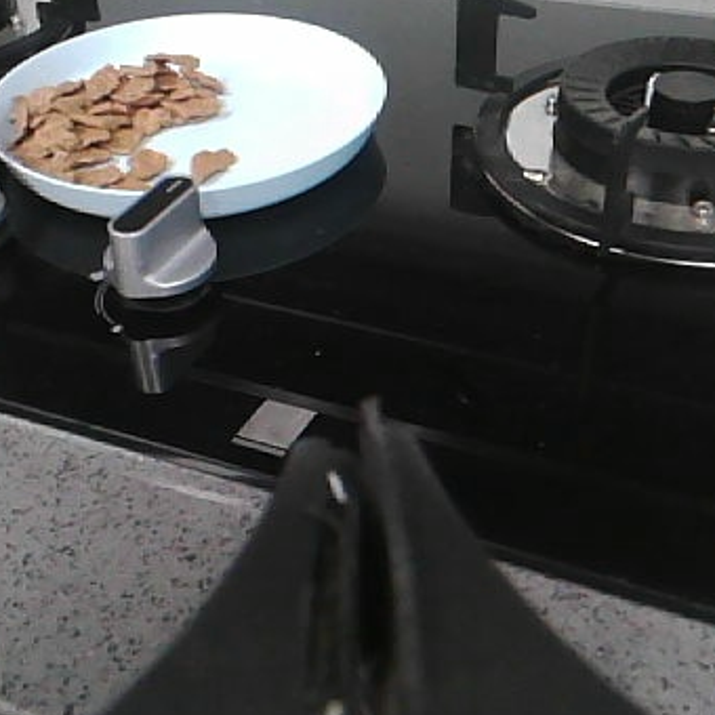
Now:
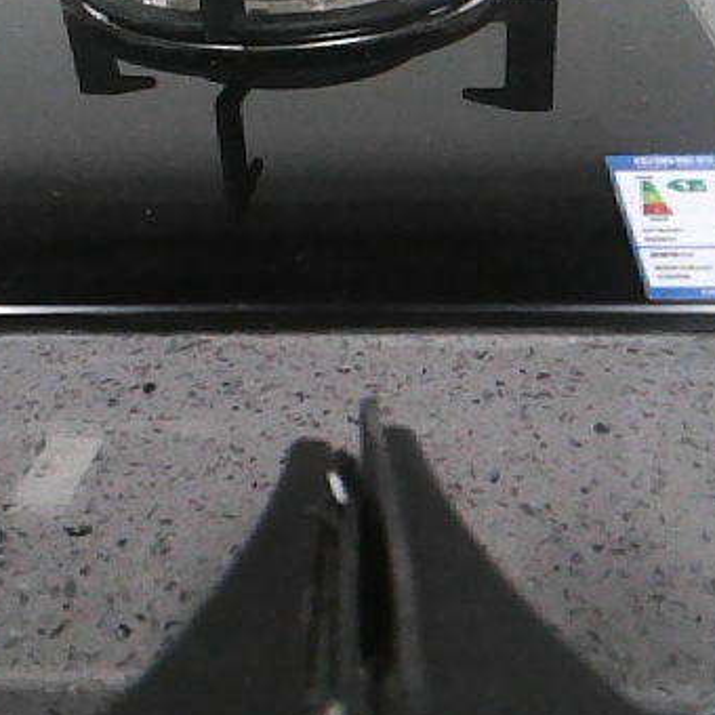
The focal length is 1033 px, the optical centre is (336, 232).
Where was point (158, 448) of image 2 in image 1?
hidden
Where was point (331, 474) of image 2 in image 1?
on the gripper
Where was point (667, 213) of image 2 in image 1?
out of view
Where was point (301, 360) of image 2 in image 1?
[668, 644]
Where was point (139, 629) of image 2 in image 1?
out of view
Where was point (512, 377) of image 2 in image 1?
out of view
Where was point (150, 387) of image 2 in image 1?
hidden
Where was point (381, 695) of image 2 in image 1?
on the gripper
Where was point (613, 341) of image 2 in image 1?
out of view
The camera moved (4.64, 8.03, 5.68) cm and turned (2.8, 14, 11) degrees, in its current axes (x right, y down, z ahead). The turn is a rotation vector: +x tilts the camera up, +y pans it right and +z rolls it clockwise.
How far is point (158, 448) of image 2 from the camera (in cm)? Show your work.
Match in image 1: hidden, so can't triangulate
Depth by eye ≈ 20.2 cm
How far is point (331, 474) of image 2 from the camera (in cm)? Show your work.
Match in image 1: it moves with the camera, so can't triangulate
Depth by eye ≈ 9.8 cm
